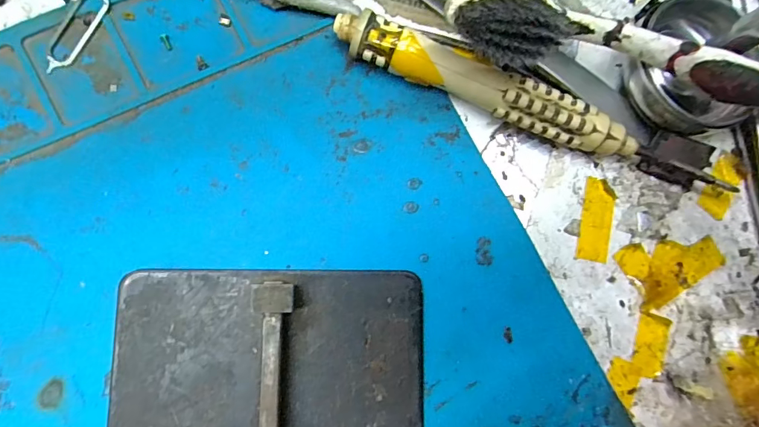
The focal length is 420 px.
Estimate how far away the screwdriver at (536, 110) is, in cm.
12.3
